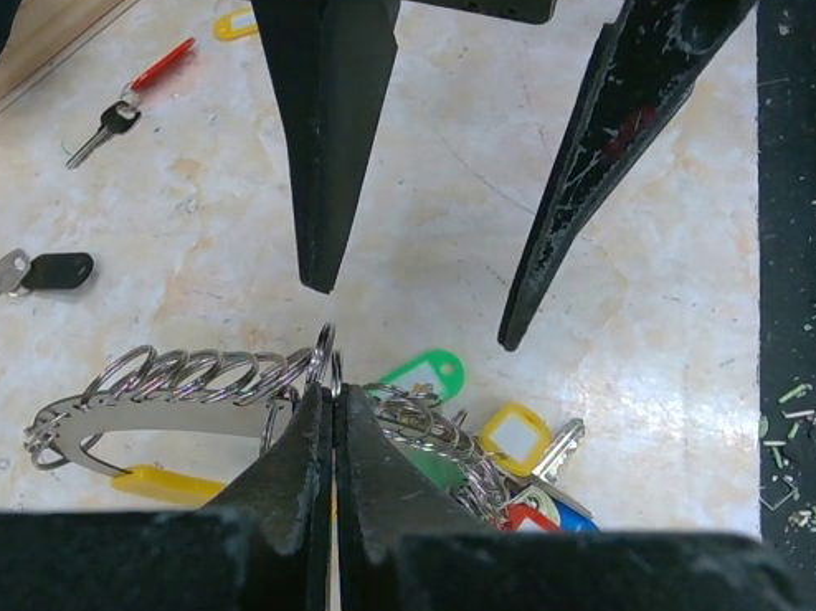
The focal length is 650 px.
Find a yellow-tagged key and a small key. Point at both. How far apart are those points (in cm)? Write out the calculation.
Yellow-tagged key: at (235, 25), depth: about 39.4 cm
Small key: at (121, 116), depth: about 37.7 cm
Offset across the image: about 8.9 cm
Depth offset = 39.4 - 37.7 = 1.7 cm
Distance = sqrt(offset across the image^2 + depth offset^2) = sqrt(8.9^2 + 1.7^2) = 9.1 cm
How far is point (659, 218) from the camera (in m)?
0.280
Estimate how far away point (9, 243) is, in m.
0.356
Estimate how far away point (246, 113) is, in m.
0.360
